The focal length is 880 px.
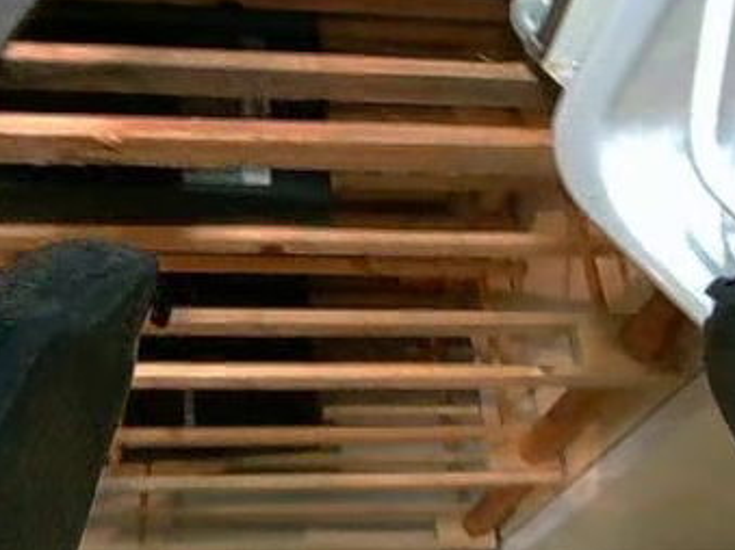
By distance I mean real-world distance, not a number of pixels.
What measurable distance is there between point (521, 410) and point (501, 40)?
1.247ft

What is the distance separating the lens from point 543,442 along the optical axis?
0.679 metres

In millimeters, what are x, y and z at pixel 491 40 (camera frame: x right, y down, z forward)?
(46, -88, 324)

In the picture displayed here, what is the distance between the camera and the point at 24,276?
0.085 meters

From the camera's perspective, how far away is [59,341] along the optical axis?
0.246ft

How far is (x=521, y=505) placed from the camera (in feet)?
2.720

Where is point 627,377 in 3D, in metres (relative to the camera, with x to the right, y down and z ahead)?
(0.149, 0.058, 0.509)

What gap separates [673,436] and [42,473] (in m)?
0.538

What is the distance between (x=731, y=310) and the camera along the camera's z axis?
0.098 metres

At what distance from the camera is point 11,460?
6.7 cm

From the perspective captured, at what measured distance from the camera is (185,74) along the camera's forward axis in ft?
0.926

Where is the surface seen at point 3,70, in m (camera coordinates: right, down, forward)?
(-0.119, -0.067, 0.281)

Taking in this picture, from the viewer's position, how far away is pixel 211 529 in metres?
0.850

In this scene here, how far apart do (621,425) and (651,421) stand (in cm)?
2.9

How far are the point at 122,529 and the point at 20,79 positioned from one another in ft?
2.119

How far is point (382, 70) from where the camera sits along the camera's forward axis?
0.951ft

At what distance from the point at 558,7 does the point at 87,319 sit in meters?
0.232
